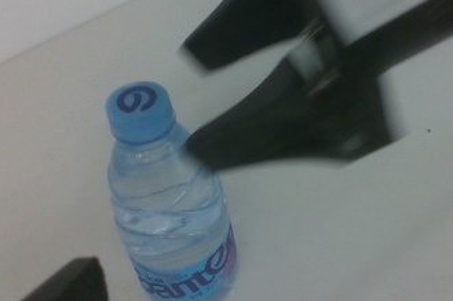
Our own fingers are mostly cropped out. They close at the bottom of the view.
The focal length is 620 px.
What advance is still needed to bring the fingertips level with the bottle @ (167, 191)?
The approach-axis offset between the TCP and the bottle @ (167, 191) is 17.8 cm.
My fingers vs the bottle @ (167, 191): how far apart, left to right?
Taken left-right from the claw, the bottle @ (167, 191) is located 6.3 cm to the left.
